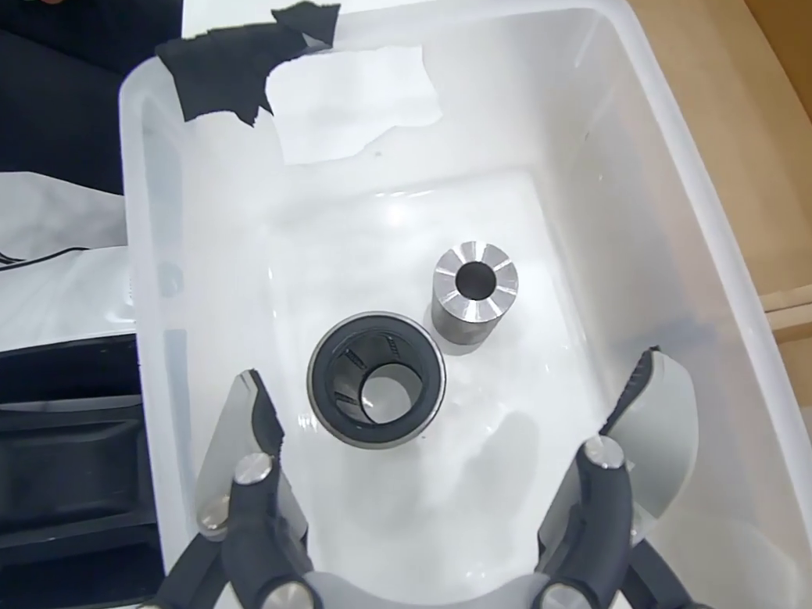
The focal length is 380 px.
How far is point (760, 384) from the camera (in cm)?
11.3
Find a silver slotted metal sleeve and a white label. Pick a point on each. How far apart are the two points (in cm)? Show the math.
Silver slotted metal sleeve: at (476, 289), depth ≈ 16.6 cm
White label: at (354, 98), depth ≈ 15.7 cm
Gap across the image ≈ 9.7 cm
Depth gap = 16.6 − 15.7 = 0.9 cm
Distance = √(gap across the image² + depth gap²) = √(9.7² + 0.9²) = 9.7 cm
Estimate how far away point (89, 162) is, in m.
0.442
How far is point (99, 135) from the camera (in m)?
0.427
